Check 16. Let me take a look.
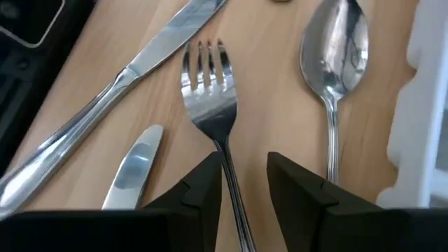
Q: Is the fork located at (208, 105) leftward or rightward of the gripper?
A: From what I can see, left.
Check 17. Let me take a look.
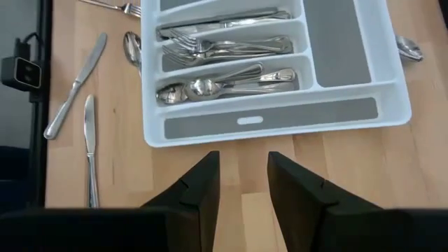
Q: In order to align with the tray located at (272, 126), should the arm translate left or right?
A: For the tray located at (272, 126), it's right.
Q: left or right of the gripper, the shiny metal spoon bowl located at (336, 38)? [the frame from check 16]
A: Going by the photo, right.
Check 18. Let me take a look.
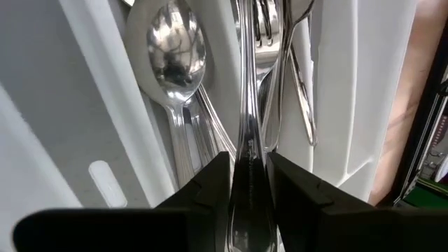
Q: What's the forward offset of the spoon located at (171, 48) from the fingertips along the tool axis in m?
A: 0.027 m from the fingertips.
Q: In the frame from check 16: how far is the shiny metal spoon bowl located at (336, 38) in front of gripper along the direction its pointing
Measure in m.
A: I'd say 0.040 m.
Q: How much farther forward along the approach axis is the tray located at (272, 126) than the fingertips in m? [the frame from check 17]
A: That'd be 0.254 m.
